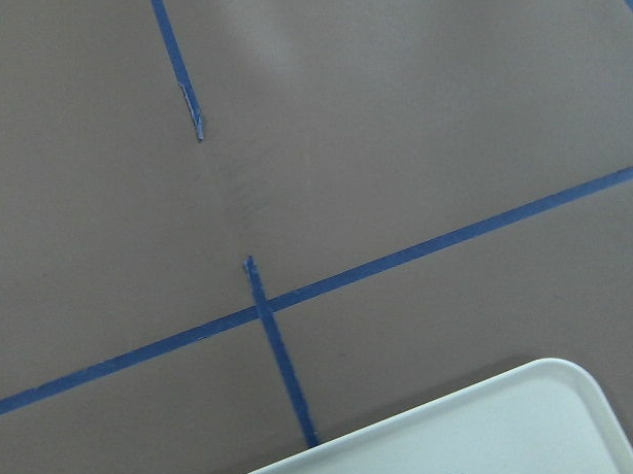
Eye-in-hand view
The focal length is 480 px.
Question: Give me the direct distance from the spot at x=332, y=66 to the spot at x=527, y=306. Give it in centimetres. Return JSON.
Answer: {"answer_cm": 24.7}

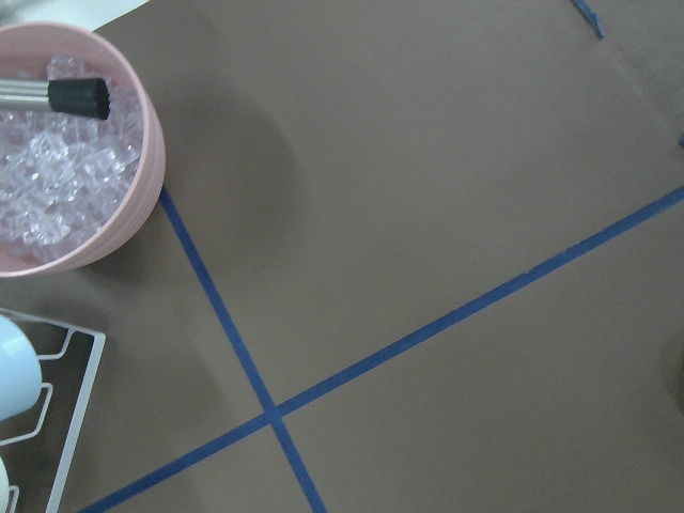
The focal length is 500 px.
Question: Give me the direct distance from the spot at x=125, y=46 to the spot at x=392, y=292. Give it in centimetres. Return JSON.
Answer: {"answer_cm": 33.9}

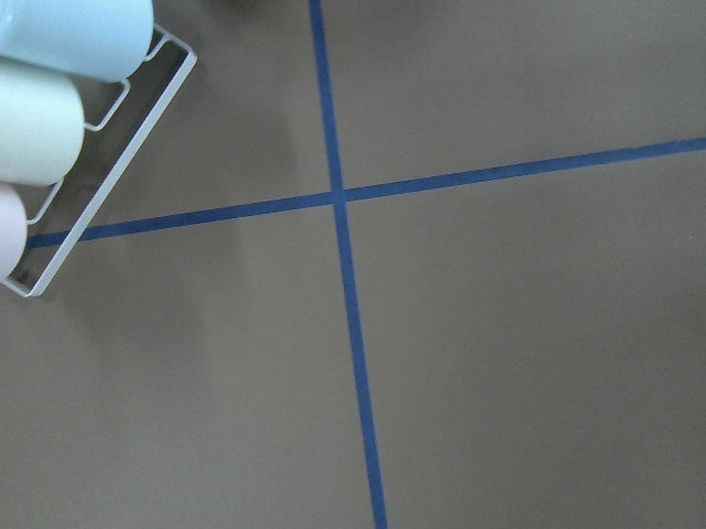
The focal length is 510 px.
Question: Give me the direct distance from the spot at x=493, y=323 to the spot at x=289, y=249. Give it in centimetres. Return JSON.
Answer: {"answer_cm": 16.9}

